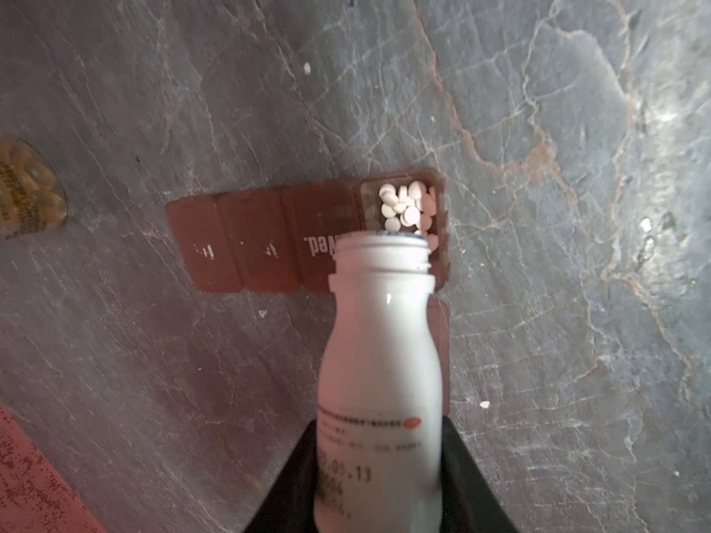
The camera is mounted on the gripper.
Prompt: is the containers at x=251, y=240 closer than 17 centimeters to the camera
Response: yes

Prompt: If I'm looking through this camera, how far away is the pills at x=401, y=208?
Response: I'd estimate 9.9 centimeters.

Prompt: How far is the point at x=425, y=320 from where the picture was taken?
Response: The point at x=425, y=320 sits about 7.9 centimeters away.

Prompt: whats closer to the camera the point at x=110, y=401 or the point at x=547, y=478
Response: That's the point at x=547, y=478.

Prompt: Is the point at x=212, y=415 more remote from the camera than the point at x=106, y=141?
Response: yes

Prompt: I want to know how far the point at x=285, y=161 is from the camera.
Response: About 12.9 centimeters.

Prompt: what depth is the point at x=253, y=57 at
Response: Looks like 11.7 centimeters.

